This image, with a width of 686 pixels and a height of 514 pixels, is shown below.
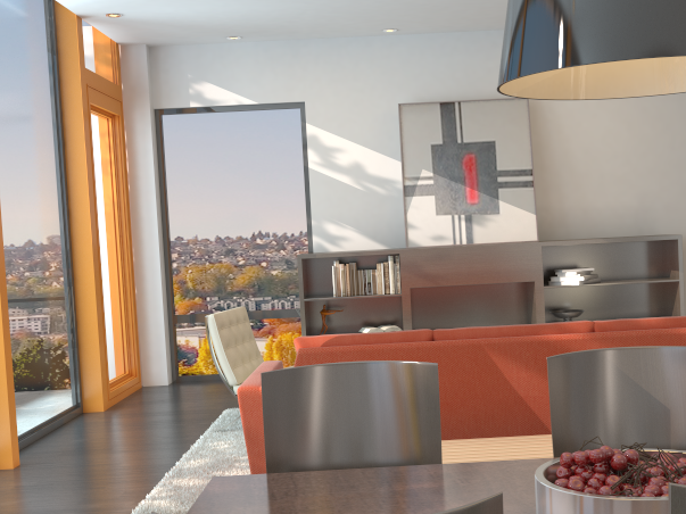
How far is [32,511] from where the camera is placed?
205 inches

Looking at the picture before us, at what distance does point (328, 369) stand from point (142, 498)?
2858 millimetres

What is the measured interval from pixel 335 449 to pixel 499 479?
541 mm

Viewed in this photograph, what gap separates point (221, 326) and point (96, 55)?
3.33 metres

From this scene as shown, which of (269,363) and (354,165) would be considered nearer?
(269,363)

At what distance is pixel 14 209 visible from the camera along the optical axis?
709cm

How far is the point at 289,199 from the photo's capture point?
961 cm

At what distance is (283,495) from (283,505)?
0.30 ft

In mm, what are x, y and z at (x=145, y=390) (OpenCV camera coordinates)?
(-1787, 1213, 9243)

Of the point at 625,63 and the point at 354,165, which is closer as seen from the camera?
the point at 625,63

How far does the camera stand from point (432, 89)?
31.0 feet

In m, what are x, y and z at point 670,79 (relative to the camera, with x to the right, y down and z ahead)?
(0.73, -0.40, 2.23)

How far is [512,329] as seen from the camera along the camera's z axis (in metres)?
4.73

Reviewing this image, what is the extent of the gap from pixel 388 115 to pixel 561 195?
179 centimetres

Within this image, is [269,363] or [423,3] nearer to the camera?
[269,363]

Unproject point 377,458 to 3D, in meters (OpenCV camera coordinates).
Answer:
(0.09, 0.56, 2.76)

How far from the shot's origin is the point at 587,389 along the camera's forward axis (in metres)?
2.74

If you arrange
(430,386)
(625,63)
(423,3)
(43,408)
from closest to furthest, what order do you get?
1. (625,63)
2. (430,386)
3. (43,408)
4. (423,3)

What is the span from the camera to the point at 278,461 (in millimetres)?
2708

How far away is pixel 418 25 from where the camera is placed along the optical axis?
9.05 m

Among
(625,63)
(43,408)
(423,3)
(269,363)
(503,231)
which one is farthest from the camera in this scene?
(503,231)

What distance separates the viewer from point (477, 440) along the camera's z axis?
453 cm

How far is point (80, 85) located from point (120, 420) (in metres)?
2.64
